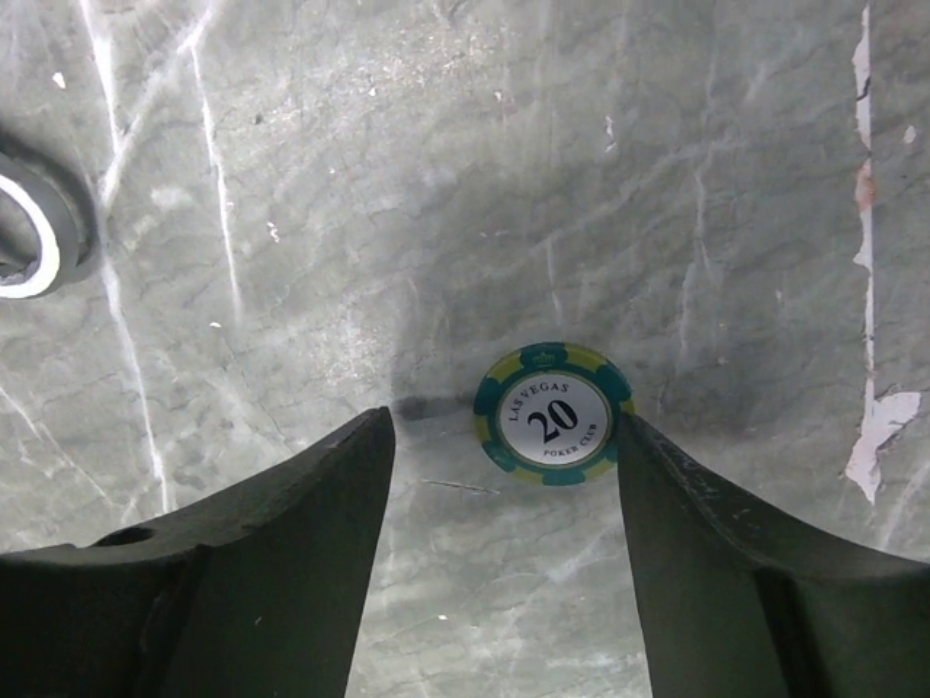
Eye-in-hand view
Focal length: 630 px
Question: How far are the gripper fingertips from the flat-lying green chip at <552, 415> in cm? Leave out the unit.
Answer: 1.3

